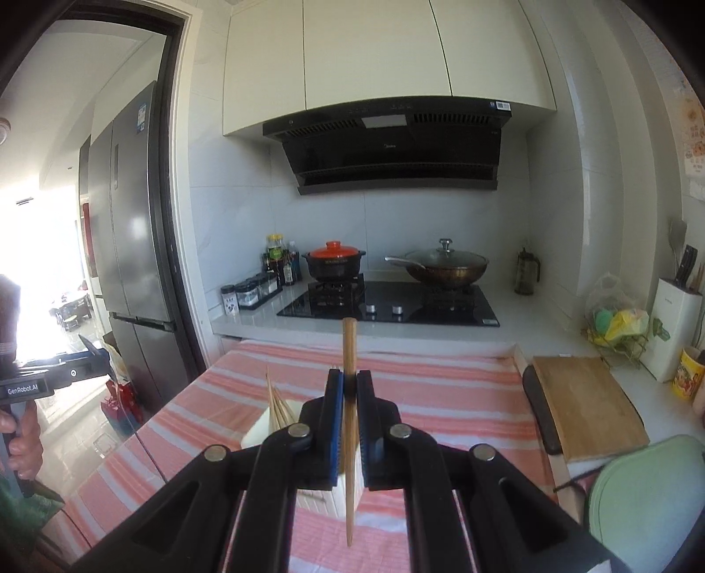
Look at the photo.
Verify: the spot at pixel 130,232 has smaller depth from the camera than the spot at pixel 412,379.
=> no
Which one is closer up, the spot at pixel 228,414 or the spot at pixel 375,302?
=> It's the spot at pixel 228,414.
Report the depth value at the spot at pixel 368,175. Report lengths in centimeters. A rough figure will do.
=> Depth: 105 cm.
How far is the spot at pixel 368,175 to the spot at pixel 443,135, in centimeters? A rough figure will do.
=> My estimate is 36 cm.
